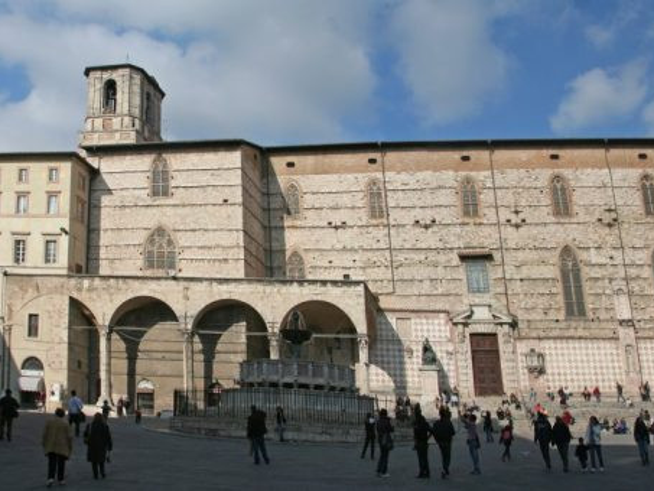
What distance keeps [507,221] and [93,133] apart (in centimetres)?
2478

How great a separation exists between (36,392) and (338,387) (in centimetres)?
1392

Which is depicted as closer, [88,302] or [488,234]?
[88,302]

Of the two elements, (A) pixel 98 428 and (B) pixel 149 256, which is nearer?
(A) pixel 98 428

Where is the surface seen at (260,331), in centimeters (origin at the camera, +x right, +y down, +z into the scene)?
(-303, 391, 3540)

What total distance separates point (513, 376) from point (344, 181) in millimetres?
13197

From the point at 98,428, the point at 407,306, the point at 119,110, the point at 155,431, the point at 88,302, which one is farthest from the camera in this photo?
the point at 119,110

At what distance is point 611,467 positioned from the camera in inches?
635

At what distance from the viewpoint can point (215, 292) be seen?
1329 inches

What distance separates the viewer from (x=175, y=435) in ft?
69.4

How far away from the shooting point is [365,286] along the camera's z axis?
35.5 metres

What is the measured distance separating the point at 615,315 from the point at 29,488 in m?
33.6

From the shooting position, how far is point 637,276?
131 ft

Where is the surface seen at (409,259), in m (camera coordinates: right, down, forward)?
(4.21, 0.70, 40.31)

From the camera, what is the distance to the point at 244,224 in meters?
38.4

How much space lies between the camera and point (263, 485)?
1199 centimetres

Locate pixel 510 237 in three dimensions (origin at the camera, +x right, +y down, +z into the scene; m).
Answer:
(9.45, -0.41, 40.75)

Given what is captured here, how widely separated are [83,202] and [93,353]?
7.74 meters

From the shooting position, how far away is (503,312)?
1533 inches

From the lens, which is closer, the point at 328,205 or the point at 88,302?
the point at 88,302

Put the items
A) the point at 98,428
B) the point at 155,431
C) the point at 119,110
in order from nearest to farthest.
1. the point at 98,428
2. the point at 155,431
3. the point at 119,110

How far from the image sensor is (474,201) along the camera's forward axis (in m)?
41.5

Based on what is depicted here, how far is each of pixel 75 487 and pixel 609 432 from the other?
22.8 m
